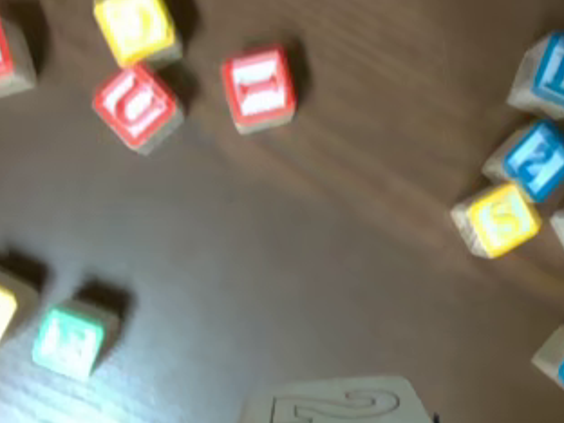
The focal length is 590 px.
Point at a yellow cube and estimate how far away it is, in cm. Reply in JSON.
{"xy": [494, 216], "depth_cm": 30.3}
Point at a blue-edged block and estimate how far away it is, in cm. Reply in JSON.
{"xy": [534, 159], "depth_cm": 30.1}
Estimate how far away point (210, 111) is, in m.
0.313
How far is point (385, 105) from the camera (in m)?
0.320
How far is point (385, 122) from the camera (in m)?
0.322
